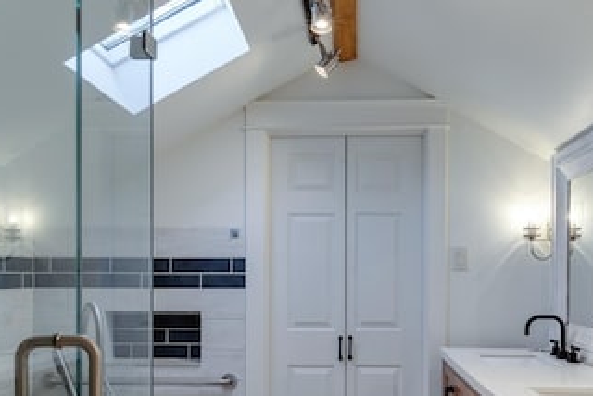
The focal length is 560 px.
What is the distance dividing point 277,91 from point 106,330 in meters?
1.94

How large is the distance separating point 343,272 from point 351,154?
67cm

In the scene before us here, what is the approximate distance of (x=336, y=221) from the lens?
3.13 m

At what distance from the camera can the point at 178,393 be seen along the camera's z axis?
2981 millimetres

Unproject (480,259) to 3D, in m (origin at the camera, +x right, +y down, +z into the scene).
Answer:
(0.98, 0.33, 2.86)

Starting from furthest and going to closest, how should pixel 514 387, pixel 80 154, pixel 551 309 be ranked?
pixel 551 309 > pixel 514 387 > pixel 80 154

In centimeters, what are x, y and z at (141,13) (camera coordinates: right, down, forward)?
(-42, -50, 170)

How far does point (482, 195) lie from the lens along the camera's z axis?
2906 mm

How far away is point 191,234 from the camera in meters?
3.09

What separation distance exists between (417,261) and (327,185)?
0.66 m

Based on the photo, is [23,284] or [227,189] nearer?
[23,284]

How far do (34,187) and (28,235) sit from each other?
0.14 meters

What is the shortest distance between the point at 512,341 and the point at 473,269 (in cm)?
44

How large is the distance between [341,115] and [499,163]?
2.90ft

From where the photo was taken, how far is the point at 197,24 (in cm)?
271

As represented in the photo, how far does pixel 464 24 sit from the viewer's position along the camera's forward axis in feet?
7.16

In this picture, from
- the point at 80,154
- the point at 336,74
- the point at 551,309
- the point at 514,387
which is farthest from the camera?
the point at 336,74

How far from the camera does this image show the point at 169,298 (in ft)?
10.1

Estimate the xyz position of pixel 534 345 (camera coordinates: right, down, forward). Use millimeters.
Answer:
(1243, 767, 2729)

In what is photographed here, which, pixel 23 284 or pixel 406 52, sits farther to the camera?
pixel 406 52

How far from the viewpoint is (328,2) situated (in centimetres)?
219

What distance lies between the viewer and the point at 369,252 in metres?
3.07
